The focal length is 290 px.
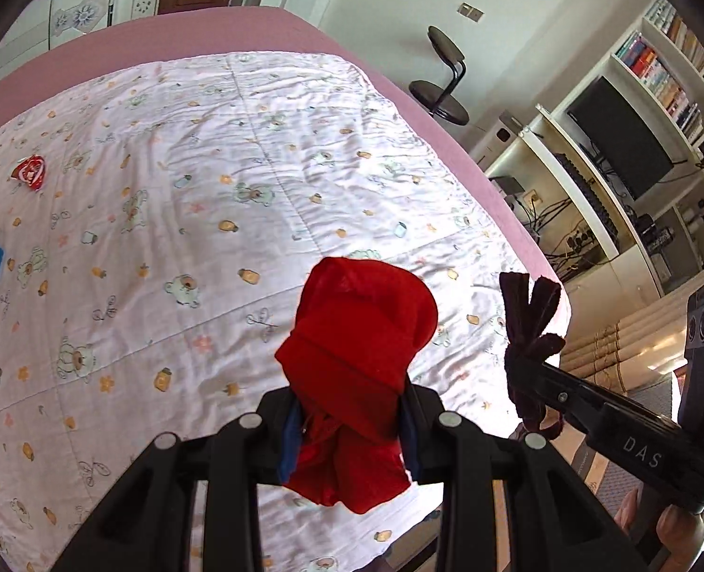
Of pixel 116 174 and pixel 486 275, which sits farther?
pixel 486 275

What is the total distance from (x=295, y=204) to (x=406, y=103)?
1.903 feet

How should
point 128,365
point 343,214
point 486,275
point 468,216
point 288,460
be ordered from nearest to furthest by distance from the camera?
point 288,460, point 128,365, point 343,214, point 486,275, point 468,216

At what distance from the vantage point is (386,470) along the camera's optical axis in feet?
0.28

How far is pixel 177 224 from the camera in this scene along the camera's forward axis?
0.29 m

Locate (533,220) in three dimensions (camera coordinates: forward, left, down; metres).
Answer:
(1.345, -1.001, -0.369)

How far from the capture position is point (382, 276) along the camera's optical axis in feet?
0.31

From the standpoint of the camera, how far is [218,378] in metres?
0.24

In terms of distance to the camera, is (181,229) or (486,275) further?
(486,275)

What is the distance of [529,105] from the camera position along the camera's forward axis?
43.80 inches

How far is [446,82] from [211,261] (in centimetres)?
189.5

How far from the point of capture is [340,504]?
217mm

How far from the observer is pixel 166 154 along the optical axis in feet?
1.07

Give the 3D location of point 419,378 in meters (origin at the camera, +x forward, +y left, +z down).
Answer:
(0.315, -0.078, 0.106)

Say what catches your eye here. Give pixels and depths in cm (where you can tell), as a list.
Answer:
- black stool (438, 101): 116.5 cm
- monitor (623, 139)
- red cloth (359, 356): 8.7 cm
- white bear-print quilt (236, 177): 35.6 cm
- pink sheet (236, 30)

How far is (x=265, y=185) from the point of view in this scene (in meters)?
0.36

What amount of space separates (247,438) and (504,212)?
0.69 m

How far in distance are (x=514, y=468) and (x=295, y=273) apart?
29.4cm
